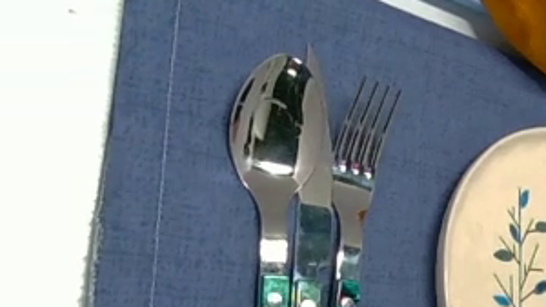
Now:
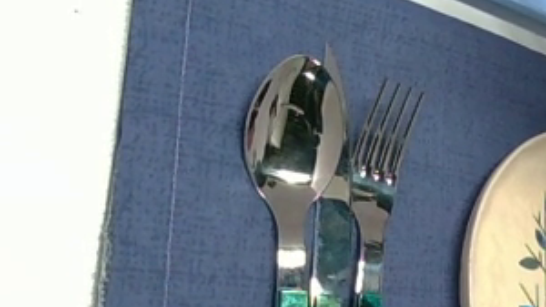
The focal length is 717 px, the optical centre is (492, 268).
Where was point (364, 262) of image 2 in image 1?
[344, 251]
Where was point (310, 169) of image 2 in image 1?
[292, 162]
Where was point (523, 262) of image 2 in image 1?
[497, 254]
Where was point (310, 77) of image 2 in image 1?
[292, 73]
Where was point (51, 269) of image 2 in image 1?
[45, 251]
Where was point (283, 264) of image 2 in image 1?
[265, 251]
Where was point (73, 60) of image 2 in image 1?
[67, 57]
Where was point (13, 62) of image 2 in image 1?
[11, 58]
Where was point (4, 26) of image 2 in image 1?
[3, 24]
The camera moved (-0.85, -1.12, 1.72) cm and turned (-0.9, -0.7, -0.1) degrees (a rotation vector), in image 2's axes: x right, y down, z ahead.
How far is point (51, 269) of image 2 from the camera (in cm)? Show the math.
In image 1: (45, 251)
Lens distortion: small
Corrected for the turn = (45, 251) rotated by (0.9, 0.7, 0.1) degrees = (57, 239)
Shift in y = 239 - 269 = -30 px
Pixels from centre = 239 - 268 = -29 px
Depth = (focal length * move down - pixels from centre * move ahead) / shift = (717 * (-1.12) - (-29) * 1.72) / (-30) = (-803.04 - (-49.88)) / (-30) = -753.16 / (-30) = 25.1 cm
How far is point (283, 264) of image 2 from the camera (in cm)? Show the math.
In image 1: (265, 251)
Lens distortion: small
Corrected for the turn = (265, 251) rotated by (0.9, 0.7, 0.1) degrees = (275, 239)
Shift in y = 239 - 264 = -25 px
Pixels from centre = 239 - 268 = -29 px
Depth = (focal length * move down - pixels from centre * move ahead) / shift = (717 * (-1.12) - (-29) * 1.72) / (-25) = (-803.04 - (-49.88)) / (-25) = -753.16 / (-25) = 30.1 cm
